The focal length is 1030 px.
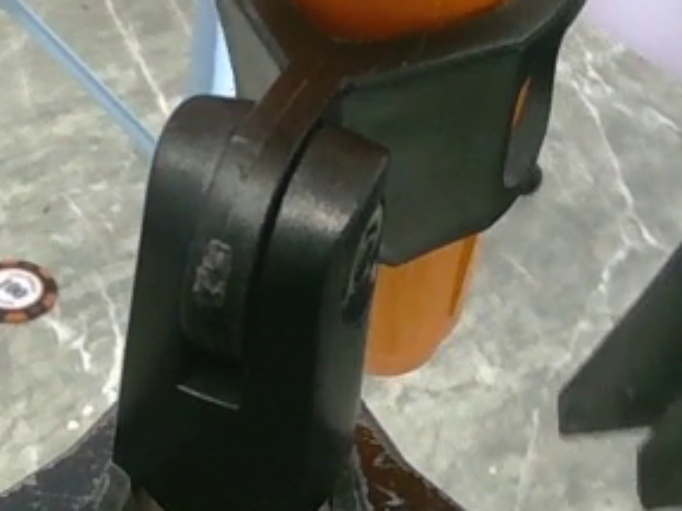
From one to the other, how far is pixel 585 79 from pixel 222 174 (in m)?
0.687

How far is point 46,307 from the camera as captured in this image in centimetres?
46.7

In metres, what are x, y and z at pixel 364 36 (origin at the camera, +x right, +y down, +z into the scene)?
(0.002, -0.021, 0.099)

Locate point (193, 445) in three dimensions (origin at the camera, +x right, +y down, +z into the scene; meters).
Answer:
(-0.014, 0.018, 0.095)

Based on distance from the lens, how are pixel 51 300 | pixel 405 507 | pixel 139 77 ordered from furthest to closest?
pixel 139 77 → pixel 51 300 → pixel 405 507

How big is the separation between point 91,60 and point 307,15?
562 mm

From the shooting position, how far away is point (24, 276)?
1.566 feet

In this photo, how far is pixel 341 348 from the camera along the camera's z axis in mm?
95

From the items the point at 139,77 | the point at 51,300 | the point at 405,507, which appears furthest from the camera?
the point at 139,77

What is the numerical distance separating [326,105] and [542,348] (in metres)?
0.438

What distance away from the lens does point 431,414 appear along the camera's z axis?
1.519 feet

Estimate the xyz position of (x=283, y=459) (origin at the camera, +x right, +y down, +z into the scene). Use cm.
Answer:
(-0.5, 1.9, 9.6)

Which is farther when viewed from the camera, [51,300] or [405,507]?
[51,300]

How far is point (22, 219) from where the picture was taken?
1.674 ft

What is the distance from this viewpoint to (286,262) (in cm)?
8.5

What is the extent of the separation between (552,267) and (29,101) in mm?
311

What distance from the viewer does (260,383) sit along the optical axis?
3.57 inches

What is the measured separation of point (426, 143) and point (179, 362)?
0.035 meters

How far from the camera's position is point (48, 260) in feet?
1.613

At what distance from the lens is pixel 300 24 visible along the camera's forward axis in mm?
100

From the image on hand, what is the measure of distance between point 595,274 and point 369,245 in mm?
491
